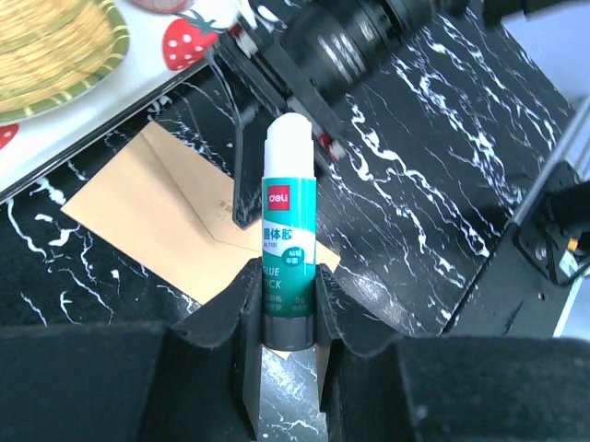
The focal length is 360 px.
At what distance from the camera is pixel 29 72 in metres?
0.287

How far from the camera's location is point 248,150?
224 millimetres

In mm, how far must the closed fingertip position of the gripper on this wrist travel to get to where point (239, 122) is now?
104

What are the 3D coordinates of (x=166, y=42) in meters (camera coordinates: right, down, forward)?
(-0.128, -0.179, 0.350)

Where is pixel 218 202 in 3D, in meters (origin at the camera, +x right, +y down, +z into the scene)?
(-0.071, -0.020, 0.325)

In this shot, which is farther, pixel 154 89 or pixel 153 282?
pixel 154 89

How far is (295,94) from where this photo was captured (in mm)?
196

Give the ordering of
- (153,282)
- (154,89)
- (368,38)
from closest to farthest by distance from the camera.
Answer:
(368,38)
(153,282)
(154,89)

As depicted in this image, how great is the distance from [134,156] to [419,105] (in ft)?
1.157

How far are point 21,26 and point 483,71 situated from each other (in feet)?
1.876

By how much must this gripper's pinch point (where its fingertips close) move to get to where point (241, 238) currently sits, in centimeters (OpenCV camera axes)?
(-4.7, -0.6, 17.5)

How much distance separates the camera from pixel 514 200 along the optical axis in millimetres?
482

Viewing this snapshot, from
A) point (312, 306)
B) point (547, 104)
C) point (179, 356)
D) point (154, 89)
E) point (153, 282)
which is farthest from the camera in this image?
point (547, 104)

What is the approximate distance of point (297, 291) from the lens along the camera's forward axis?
121 millimetres

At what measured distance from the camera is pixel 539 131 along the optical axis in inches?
21.72

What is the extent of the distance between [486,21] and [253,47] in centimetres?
12.2

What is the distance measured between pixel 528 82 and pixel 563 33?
0.121 meters

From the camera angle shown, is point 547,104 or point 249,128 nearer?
point 249,128

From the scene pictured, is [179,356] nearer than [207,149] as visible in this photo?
Yes

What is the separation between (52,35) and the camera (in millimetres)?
301

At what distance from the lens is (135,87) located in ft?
1.060

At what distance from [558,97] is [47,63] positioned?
722 mm

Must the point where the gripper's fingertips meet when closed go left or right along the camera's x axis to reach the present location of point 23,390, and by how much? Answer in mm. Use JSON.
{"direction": "left", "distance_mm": 22}

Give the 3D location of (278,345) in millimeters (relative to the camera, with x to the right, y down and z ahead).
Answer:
(-6, 41, 120)

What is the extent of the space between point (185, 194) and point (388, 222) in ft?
0.701

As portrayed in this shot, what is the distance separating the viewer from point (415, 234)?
402 millimetres

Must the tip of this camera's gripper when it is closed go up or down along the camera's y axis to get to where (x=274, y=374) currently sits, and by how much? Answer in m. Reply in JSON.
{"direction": "down", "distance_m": 0.108}
